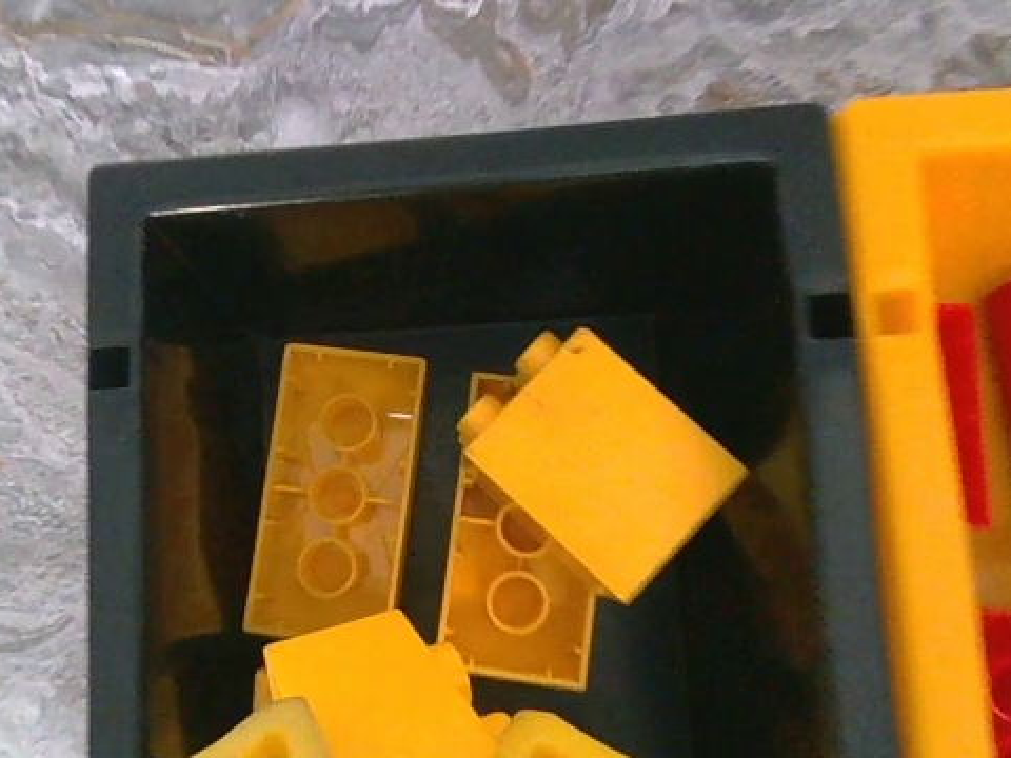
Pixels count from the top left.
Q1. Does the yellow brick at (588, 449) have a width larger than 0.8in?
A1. Yes.

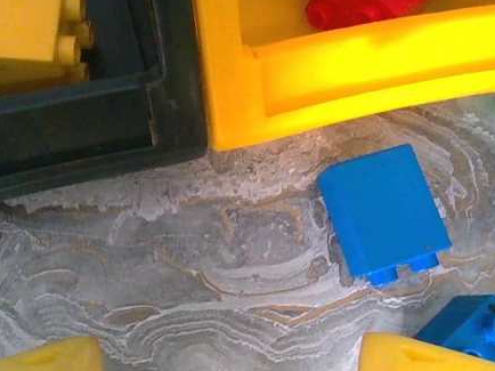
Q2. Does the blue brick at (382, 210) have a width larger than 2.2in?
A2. No.

